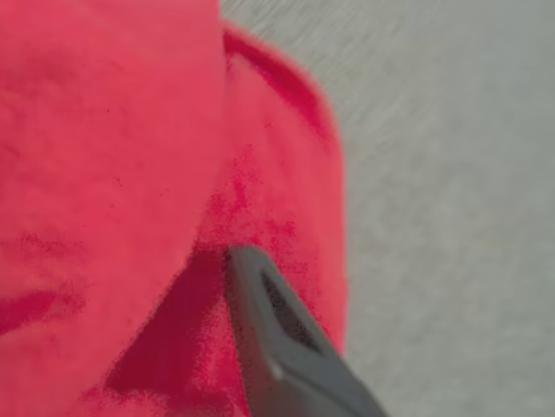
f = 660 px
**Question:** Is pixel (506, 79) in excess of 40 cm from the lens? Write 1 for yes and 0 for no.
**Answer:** 0

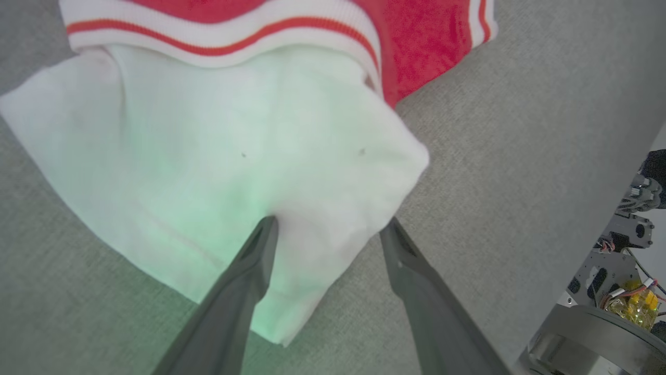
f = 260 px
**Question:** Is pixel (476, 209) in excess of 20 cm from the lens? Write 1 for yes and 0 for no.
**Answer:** 0

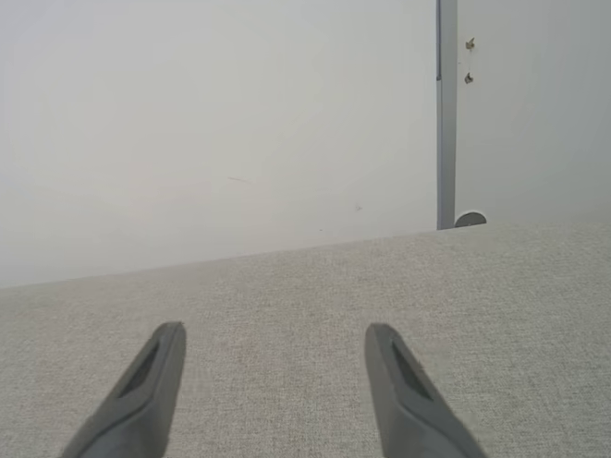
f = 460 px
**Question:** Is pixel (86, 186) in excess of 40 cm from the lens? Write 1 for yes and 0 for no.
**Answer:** 1

